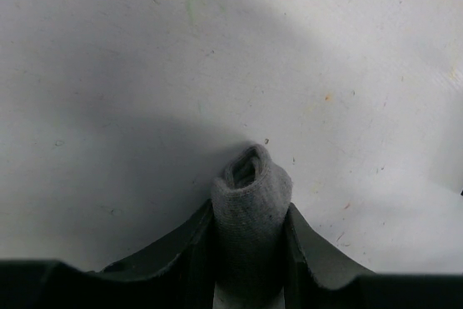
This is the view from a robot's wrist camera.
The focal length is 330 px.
### Check whether the light grey sock sits less than 4 cm away from the jaw tips. (yes/no)
yes

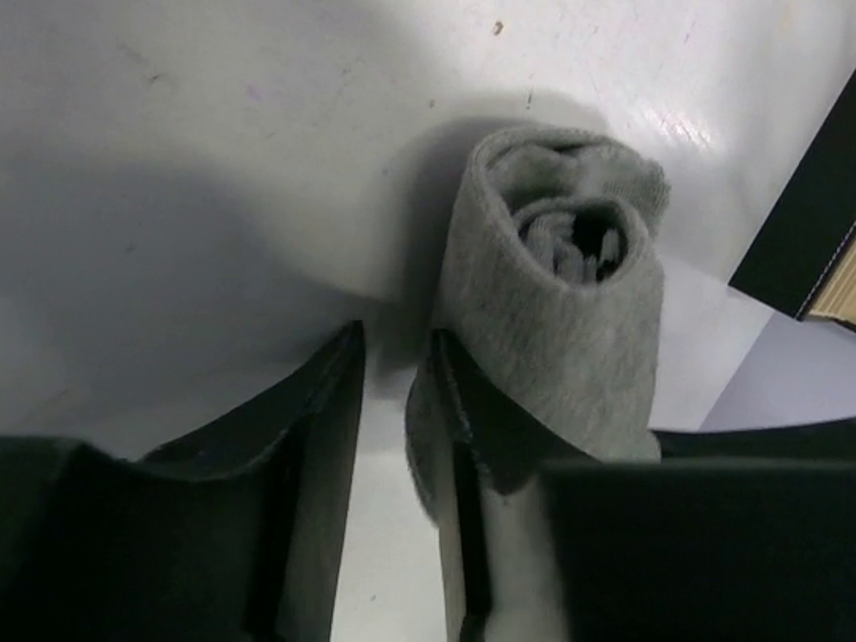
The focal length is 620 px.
### Check whether the grey sock roll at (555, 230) sits less than 7.3 cm away from the jaw tips. (yes/no)
yes

